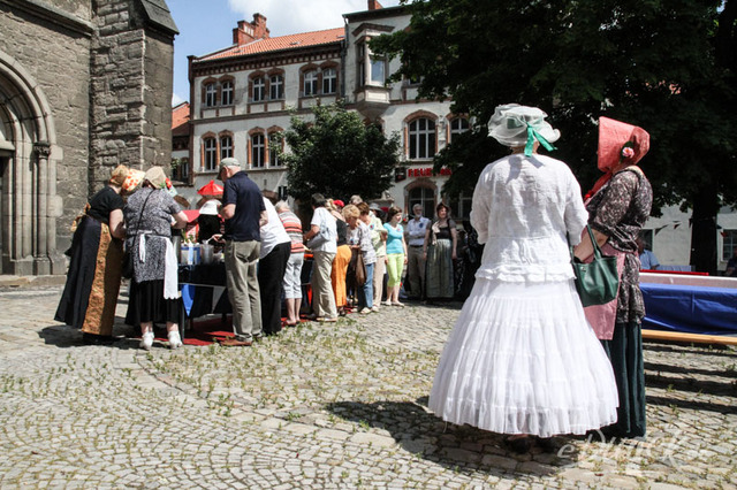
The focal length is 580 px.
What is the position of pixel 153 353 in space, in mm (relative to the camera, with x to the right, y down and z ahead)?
(-2236, 1133, 6039)

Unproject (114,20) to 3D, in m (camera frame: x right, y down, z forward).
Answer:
(-5.60, -4.97, 12.80)

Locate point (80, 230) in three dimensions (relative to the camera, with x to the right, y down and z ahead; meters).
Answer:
(-3.30, -0.16, 6.63)

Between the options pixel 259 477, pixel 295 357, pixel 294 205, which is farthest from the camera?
pixel 294 205

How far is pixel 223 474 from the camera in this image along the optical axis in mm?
3020

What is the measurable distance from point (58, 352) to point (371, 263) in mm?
4977

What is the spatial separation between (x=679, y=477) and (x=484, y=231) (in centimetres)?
172

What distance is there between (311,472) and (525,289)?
1.54 metres

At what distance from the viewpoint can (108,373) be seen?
5141 millimetres

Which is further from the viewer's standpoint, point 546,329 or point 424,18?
point 424,18

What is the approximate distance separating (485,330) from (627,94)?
10.3 meters

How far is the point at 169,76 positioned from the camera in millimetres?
12672

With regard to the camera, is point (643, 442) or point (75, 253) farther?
point (75, 253)

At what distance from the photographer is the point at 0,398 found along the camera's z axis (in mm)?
4309

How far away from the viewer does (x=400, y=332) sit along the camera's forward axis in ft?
25.1

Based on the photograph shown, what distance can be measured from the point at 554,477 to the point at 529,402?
0.43 meters

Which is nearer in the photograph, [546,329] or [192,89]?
[546,329]

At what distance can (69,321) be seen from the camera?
21.3 feet

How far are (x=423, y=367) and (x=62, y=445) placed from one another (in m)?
3.19

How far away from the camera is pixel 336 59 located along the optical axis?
34.4m

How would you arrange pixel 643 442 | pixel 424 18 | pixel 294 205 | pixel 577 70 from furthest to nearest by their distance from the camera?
pixel 294 205 > pixel 424 18 > pixel 577 70 > pixel 643 442

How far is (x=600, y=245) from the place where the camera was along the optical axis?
148 inches

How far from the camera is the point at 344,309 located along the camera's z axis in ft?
31.1
